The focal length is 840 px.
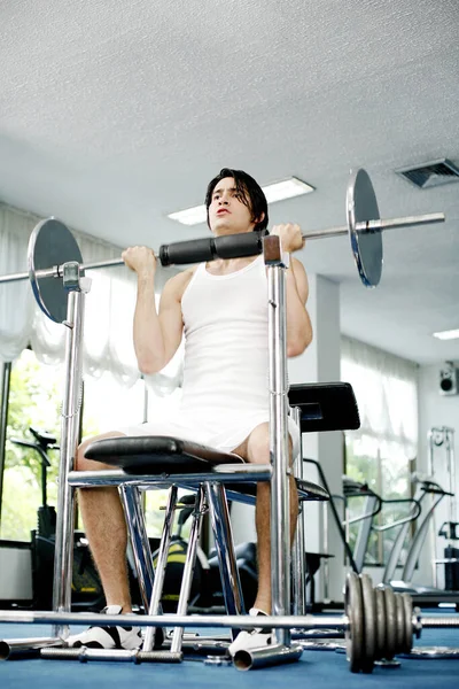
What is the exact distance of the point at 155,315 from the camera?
7.43 ft

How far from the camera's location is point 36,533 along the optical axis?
5.09 m

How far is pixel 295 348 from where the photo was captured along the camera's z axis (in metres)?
2.18

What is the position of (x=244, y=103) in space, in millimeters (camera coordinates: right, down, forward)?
(84, -1311, 4566)

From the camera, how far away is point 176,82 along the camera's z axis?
14.2 ft

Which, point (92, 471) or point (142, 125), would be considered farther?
point (142, 125)

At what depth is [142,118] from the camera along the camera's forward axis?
4.74 m

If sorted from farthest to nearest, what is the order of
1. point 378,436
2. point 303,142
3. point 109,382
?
point 378,436 > point 109,382 > point 303,142

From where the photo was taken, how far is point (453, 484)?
970 centimetres

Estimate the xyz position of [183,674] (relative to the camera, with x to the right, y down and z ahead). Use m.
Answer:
(-0.09, 0.62, 1.57)

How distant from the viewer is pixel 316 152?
5.11 meters

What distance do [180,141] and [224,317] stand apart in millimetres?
3051

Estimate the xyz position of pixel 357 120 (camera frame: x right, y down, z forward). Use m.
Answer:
(0.72, -1.27, 4.73)

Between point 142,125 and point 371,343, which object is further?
point 371,343

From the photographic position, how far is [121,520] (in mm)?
2031

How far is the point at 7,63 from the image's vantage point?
13.7ft

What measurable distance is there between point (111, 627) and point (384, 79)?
327 cm

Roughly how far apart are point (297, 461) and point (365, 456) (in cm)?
666

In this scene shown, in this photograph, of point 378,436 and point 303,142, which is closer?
point 303,142

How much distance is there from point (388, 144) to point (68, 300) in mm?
3263

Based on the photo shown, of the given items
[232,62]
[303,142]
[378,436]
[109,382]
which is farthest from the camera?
[378,436]

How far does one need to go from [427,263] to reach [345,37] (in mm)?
3344

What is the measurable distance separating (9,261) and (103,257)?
40.1 inches
